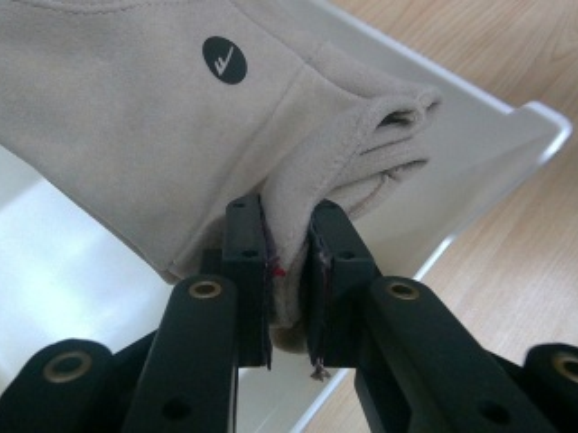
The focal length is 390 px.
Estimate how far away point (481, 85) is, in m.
0.31
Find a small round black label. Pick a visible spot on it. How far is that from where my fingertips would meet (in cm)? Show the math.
Where the fingertips would meet: at (277, 242), depth ≈ 11.4 cm
Small round black label: at (223, 56), depth ≈ 13.9 cm
Ahead = object depth - fingertip depth = 13.9 - 11.4 = 2.5 cm
Right of the fingertips ≈ -1.7 cm
Down from the fingertips ≈ -6.4 cm
Total distance = √(ahead² + right² + down²) = √(2.5² + (-1.7)² + (-6.4)²) = 7.1 cm
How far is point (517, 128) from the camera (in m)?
0.12
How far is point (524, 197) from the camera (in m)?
0.27
